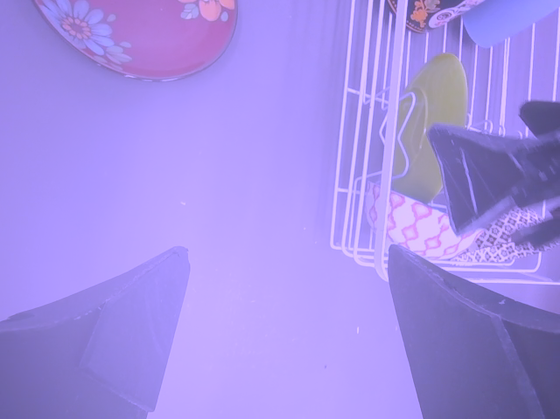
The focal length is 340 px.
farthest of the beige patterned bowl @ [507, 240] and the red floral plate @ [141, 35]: the beige patterned bowl
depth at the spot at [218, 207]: 32.6 cm
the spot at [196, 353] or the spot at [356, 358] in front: the spot at [196, 353]
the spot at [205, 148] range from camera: 32.0 cm
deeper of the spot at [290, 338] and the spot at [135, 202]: the spot at [290, 338]
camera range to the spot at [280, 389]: 36.0 cm
